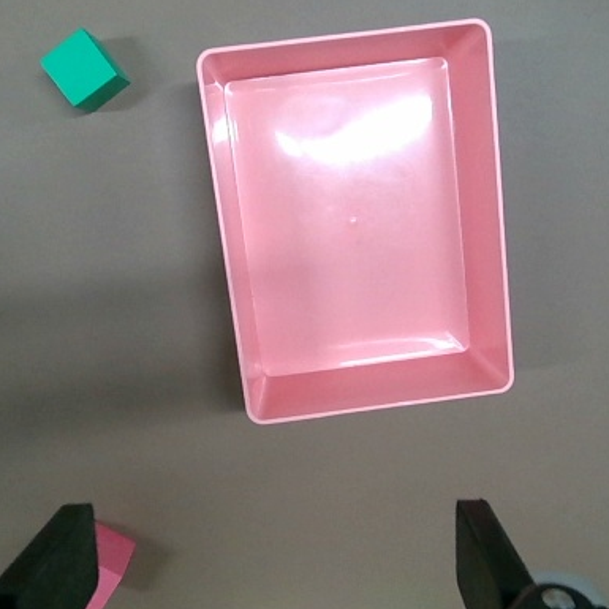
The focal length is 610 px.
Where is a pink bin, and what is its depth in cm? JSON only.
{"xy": [353, 146], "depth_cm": 60.1}
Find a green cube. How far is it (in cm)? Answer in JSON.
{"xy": [79, 64], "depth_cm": 53.1}
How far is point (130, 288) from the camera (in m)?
0.619
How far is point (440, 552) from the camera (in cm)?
68.6
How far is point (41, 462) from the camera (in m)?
0.648
